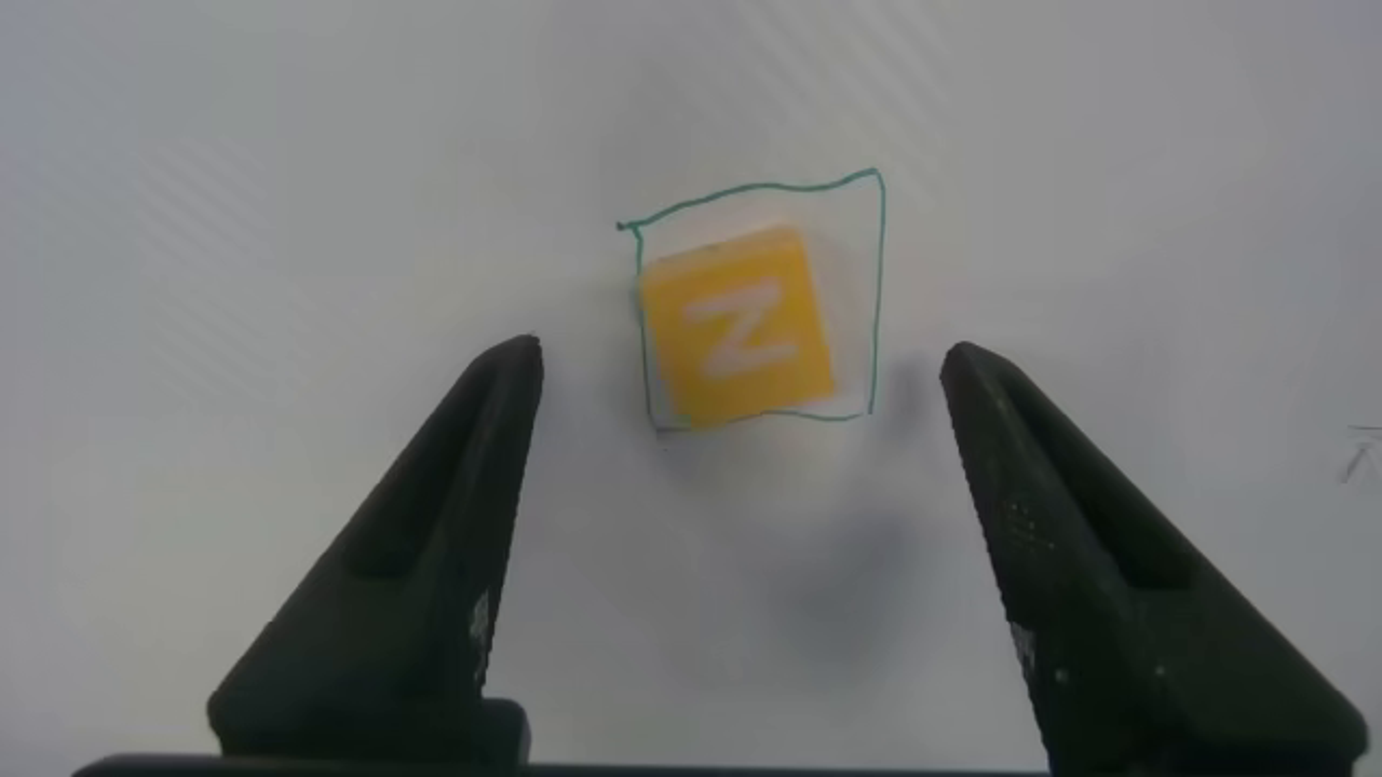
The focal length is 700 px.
(1) How long would a straight line from the block @ <730, 314> to the thin green drawn square @ <635, 225> be, in metres? Just the number.
Solution: 0.026
(2) open gripper how much for the block, in metres? Just the number.
Solution: 0.030
(3) How far into the scene is the thin green drawn square, counting from the camera, in metres? Just the number.
Solution: 0.133
(4) Depth reading at the block, in metres? Just the number.
Solution: 0.125
